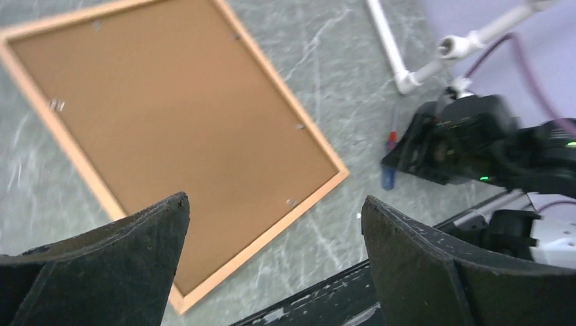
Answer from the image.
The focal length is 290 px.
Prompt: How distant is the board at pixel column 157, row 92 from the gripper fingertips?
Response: Distance is 37.5 centimeters.

